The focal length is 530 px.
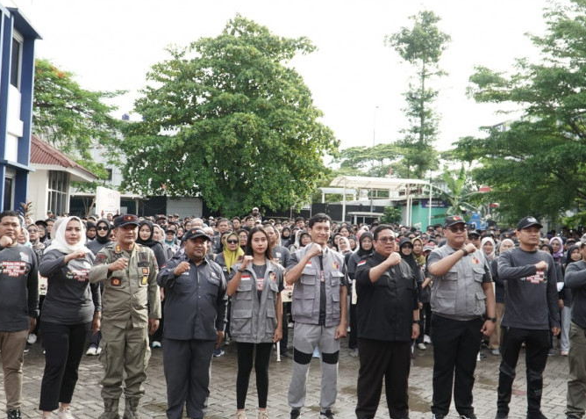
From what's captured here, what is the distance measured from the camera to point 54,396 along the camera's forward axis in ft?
16.1

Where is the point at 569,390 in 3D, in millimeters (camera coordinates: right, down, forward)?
(2911, 1901, 5575)

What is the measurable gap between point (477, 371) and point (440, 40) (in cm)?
3530

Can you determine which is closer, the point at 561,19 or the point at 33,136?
the point at 561,19

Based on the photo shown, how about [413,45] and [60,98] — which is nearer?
[60,98]

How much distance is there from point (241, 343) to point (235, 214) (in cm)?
2095

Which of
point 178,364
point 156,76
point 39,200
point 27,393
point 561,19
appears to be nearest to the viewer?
point 178,364

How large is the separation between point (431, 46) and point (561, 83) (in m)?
22.4

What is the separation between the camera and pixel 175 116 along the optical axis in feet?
85.8

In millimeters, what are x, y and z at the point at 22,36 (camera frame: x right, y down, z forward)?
(-7938, -5069, 15654)

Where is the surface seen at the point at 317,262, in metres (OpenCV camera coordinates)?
(0.25, 0.54, 5.49)

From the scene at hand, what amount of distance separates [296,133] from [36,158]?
11.4m

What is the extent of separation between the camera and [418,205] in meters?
38.1

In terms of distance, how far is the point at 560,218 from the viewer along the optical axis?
74.9ft

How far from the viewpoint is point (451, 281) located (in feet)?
17.8

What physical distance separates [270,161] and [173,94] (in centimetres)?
562

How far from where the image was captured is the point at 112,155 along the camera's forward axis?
83.8 ft

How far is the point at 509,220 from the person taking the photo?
20.7 meters

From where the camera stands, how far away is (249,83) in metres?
25.8

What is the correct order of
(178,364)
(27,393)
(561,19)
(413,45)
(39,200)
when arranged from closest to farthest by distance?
(178,364) → (27,393) → (561,19) → (39,200) → (413,45)

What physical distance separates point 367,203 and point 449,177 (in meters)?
7.97

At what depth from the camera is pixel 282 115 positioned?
24.7m

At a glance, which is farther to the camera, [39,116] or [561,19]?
[39,116]
